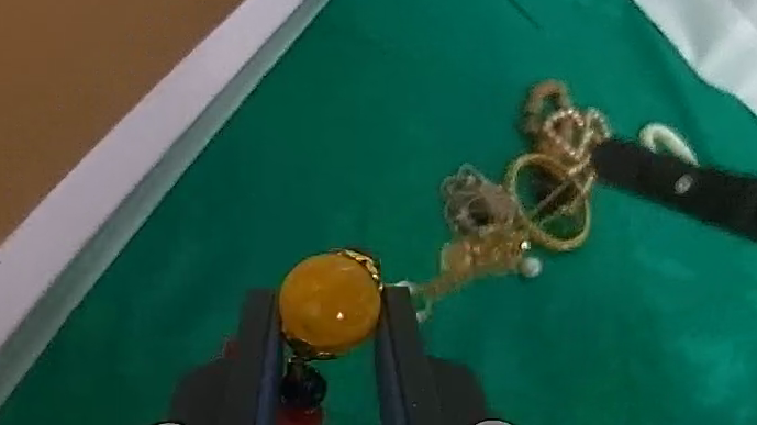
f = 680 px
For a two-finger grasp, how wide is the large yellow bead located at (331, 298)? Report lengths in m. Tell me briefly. Just about 0.017 m.
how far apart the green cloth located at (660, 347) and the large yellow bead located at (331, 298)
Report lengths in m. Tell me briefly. Around 0.385 m.
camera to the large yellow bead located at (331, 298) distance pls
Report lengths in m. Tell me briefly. Roughly 0.112 m from the viewpoint.
